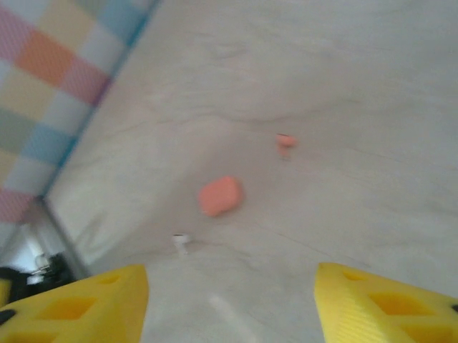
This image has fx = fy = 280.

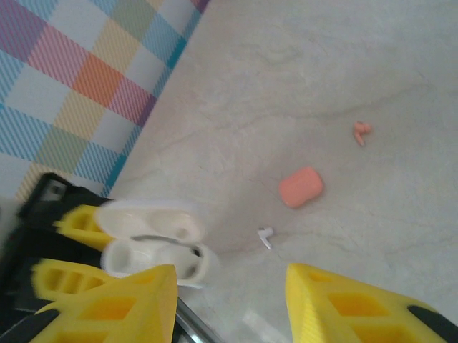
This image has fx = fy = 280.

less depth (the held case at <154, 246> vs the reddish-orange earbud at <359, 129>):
The held case.
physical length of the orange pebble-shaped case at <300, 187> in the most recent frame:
62 mm.
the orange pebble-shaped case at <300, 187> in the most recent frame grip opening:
43 mm.
